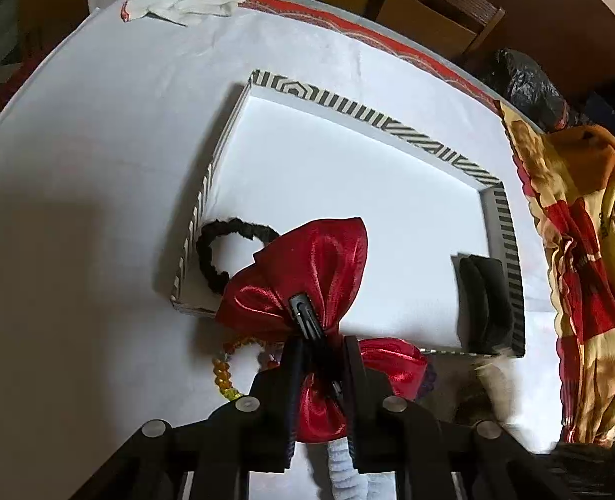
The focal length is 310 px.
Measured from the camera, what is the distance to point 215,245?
220 mm

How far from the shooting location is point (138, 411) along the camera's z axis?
0.162m

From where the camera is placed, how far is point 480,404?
0.735 ft

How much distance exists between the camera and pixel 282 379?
0.300 feet

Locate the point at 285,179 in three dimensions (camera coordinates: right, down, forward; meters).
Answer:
(-0.019, -0.061, 0.262)

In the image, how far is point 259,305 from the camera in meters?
0.122

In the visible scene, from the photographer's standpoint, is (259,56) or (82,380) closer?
(82,380)

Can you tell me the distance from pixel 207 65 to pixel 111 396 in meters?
0.328

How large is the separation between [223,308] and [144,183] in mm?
154

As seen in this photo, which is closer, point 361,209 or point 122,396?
point 122,396

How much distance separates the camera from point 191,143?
0.246 metres

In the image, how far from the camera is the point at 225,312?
12.7 cm

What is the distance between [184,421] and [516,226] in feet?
1.549

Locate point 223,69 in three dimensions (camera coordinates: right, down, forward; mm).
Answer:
(-95, -200, 291)

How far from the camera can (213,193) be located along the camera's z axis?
9.15 inches

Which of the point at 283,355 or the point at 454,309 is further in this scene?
the point at 454,309

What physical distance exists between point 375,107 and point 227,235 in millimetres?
254

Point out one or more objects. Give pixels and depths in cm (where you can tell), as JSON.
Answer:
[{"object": "black pouch", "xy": [484, 301], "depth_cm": 26.2}, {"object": "red satin bow hair clip", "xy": [309, 271], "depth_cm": 12.1}, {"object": "pale blue fuzzy scrunchie", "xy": [354, 481], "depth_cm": 16.0}, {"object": "striped-rim white tray", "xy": [374, 118], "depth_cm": 29.4}, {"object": "black scrunchie", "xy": [219, 251], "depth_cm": 22.0}, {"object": "white glove", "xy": [189, 5]}]
